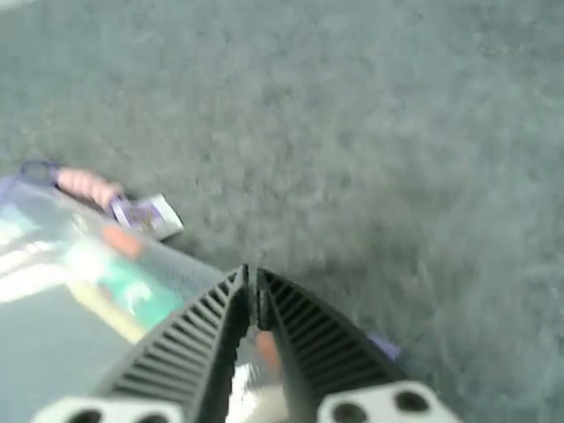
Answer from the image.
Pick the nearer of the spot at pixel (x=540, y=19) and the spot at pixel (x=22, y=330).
The spot at pixel (x=22, y=330)

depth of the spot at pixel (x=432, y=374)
0.153 m

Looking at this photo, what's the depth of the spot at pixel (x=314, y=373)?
0.085 m

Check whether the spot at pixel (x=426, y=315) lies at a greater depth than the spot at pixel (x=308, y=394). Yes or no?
Yes

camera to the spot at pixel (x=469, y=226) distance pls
0.174 m

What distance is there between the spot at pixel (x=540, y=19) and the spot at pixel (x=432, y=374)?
0.201 m

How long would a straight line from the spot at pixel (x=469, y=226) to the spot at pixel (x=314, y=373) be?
0.121 m

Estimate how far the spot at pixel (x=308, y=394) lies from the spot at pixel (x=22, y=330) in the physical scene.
0.142 m

